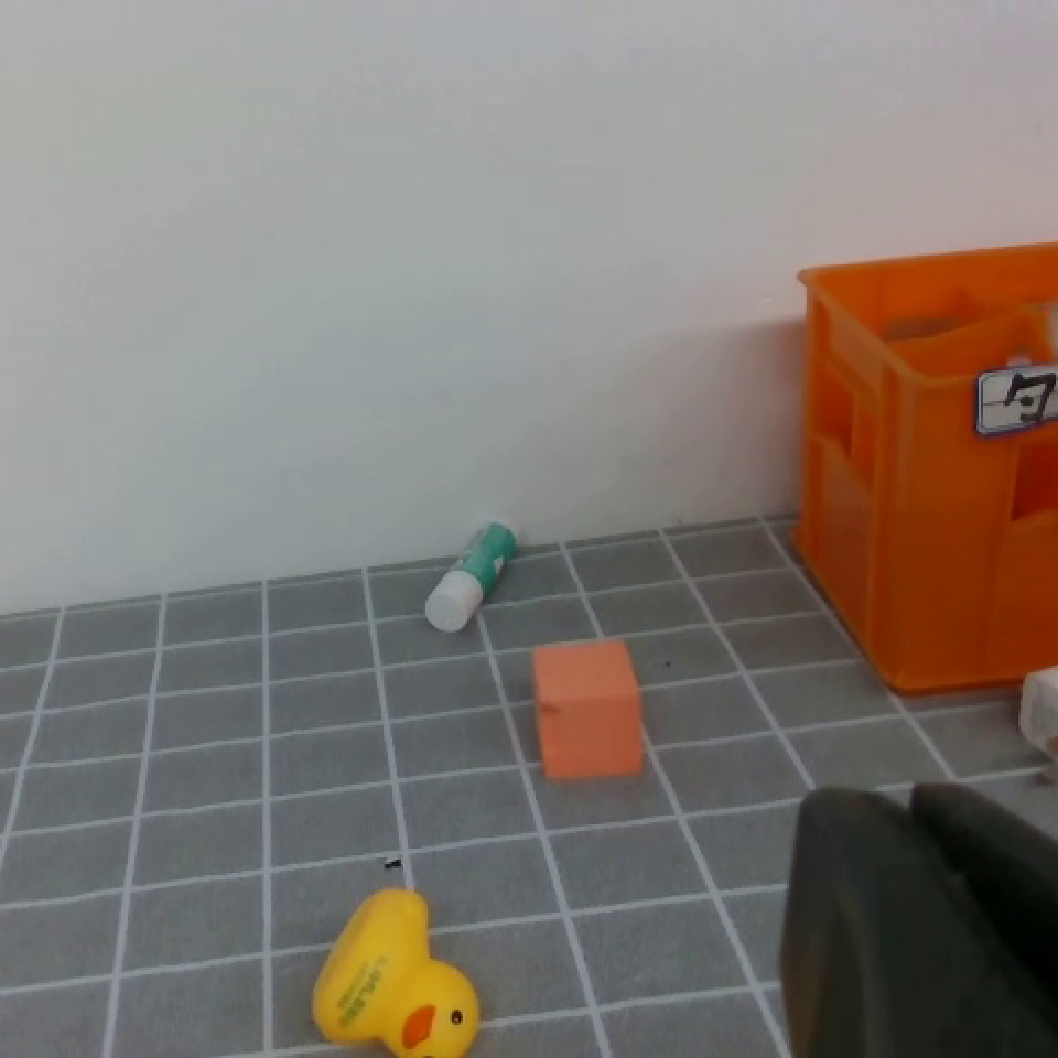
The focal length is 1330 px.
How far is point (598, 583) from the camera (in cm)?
63.0
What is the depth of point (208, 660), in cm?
60.9
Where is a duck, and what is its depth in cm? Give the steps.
Location: (395, 984)
Endpoints: (320, 973), (463, 973)
Span in pixels = 463 - 320 = 143 px
Real span ~ 4.2 cm
Depth = focal length * real span / span in pixels = 1330 * 4.2 / 143 = 39.1 cm
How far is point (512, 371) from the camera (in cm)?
62.2
